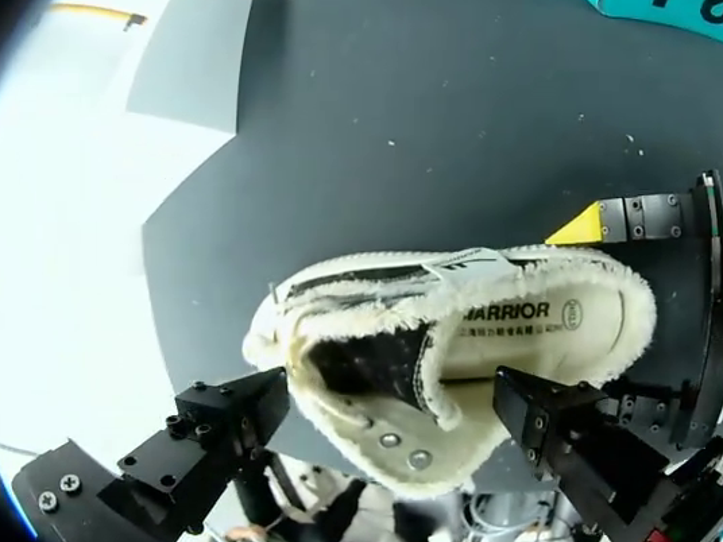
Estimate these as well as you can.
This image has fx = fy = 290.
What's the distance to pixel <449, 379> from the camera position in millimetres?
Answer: 154
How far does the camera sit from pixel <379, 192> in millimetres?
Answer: 197
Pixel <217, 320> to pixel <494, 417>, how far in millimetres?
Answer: 319
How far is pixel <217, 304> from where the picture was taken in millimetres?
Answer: 313
